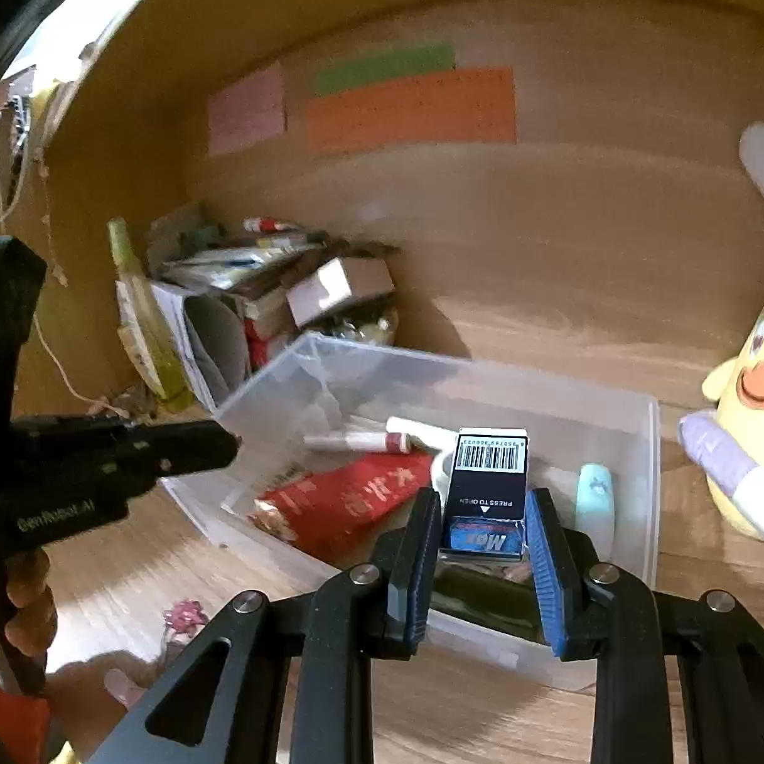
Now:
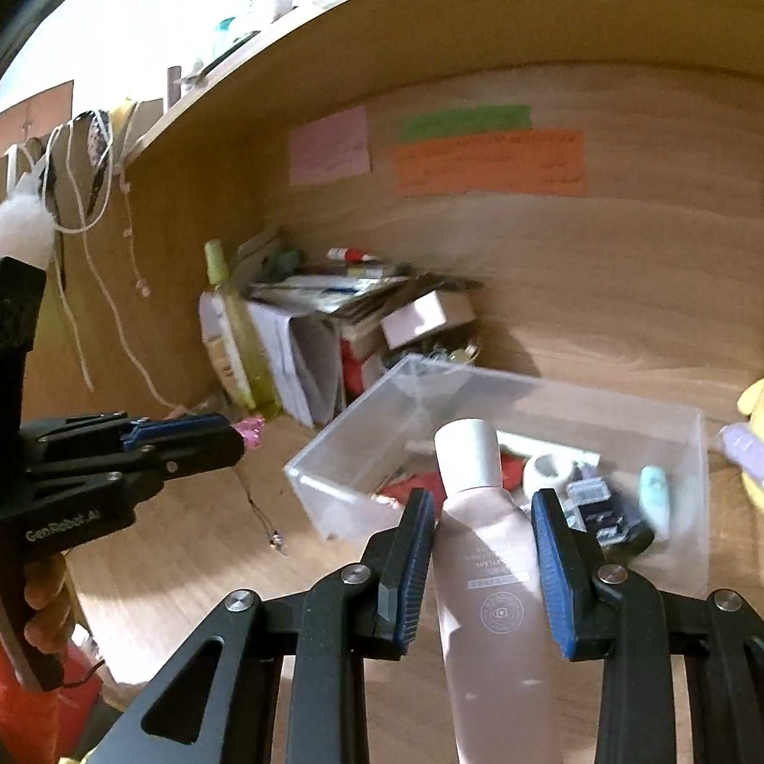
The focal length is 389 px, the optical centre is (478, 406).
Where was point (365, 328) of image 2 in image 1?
[268, 305]
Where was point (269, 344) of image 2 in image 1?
[172, 327]
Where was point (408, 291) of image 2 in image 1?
[312, 260]
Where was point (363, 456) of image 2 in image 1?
[257, 450]
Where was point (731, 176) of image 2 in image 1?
[696, 117]
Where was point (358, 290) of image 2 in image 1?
[257, 263]
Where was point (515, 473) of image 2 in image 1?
[423, 471]
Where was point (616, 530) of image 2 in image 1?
hidden
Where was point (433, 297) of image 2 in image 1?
[337, 265]
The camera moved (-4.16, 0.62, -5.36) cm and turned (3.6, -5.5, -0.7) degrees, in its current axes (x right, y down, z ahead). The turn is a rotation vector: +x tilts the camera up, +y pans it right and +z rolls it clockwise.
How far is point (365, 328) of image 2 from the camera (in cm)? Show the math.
Same point in image 1: (268, 305)
Lens distortion: too large to triangulate
Depth by eye ≈ 38.1 cm
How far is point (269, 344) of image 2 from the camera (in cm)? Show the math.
Same point in image 1: (172, 327)
Lens distortion: too large to triangulate
Depth by eye ≈ 36.1 cm
